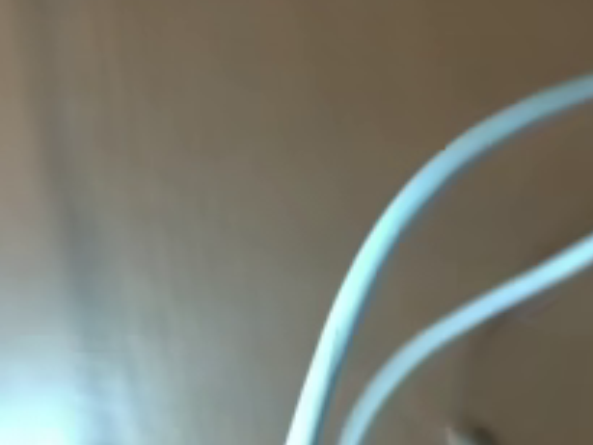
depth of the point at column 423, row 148 29.3 cm.
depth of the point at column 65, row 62 30.6 cm.
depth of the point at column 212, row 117 30.0 cm.
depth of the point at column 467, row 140 29.2 cm.
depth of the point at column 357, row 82 29.7 cm.
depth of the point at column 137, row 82 30.3 cm.
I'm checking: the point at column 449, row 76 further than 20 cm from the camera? Yes.
